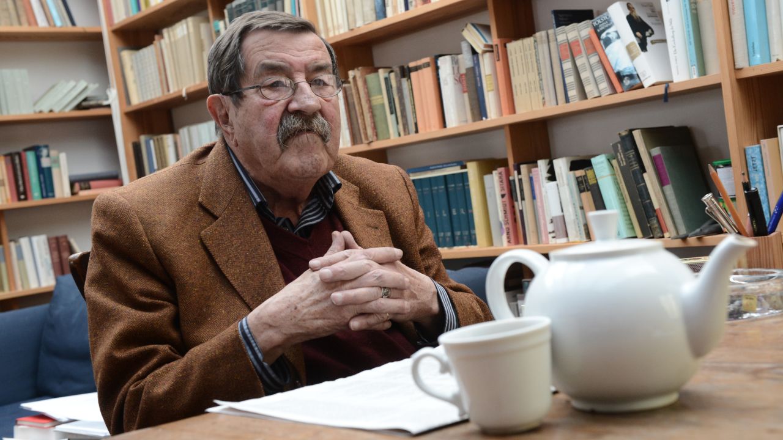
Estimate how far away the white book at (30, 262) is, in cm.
428.5
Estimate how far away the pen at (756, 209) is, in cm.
142.2
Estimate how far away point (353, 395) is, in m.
0.86
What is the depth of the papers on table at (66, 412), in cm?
186.3
